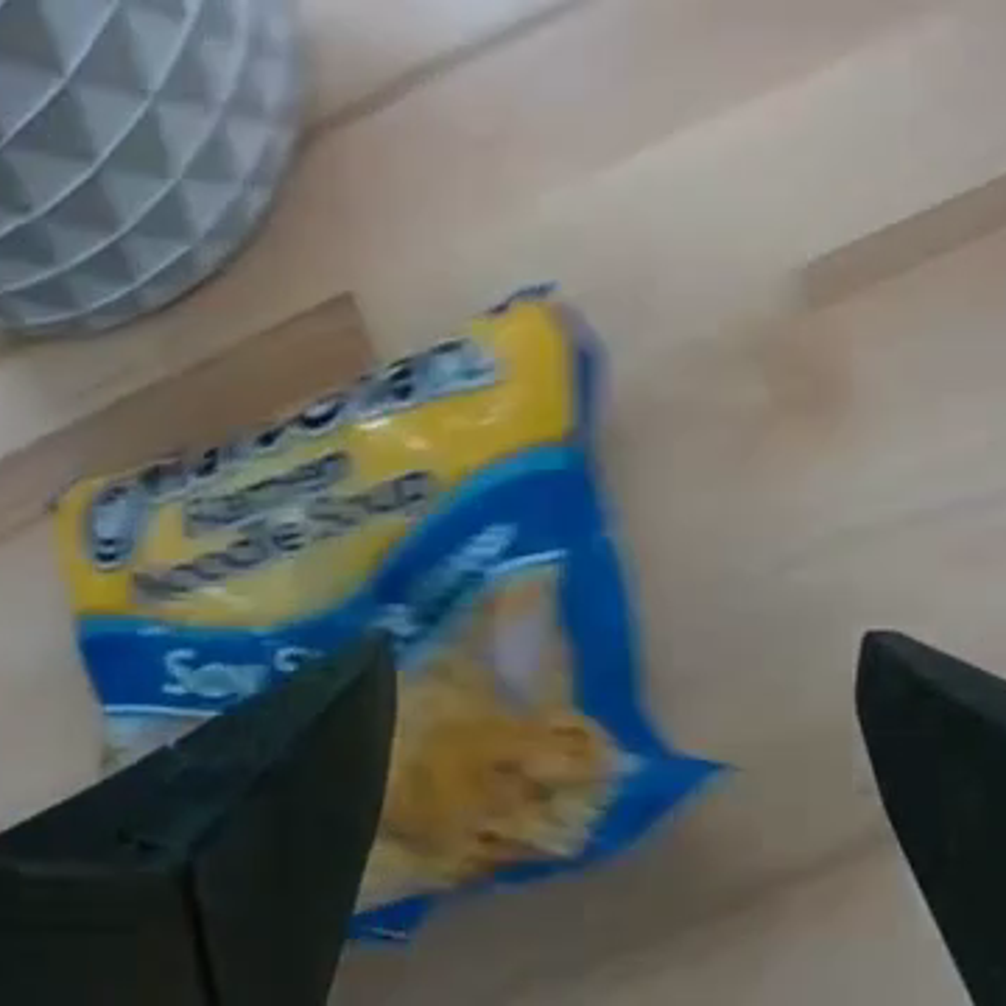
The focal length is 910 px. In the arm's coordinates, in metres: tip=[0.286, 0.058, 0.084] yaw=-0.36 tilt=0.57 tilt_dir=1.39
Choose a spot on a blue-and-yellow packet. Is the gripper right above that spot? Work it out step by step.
Blue-and-yellow packet: at (401, 515)
Spot straight below the gripper: (641, 683)
Offset right in the image ≈ -0.044 m
Offset up in the image ≈ 0.032 m
Image right, in the arm's axes = (cos(yaw), sin(yaw)) = (cos(-0.36), sin(-0.36)) = (0.936, -0.352)
Image up, in the arm's axes = (-sin(yaw), cos(yaw)) = (0.352, 0.936)
Move = offset right * image right + offset up * image up = -0.044 * (0.936, -0.352) + 0.032 * (0.352, 0.936) = (-0.030, 0.045) m
Goal = tip + move = (0.286, 0.058) + (-0.030, 0.045) = (0.256, 0.103) m
Length of the move = sqrt((-0.030)^2 + 0.045^2) = 0.054 m
Lined up (within 0.02 m)? 0.054 >= 0.02, so no
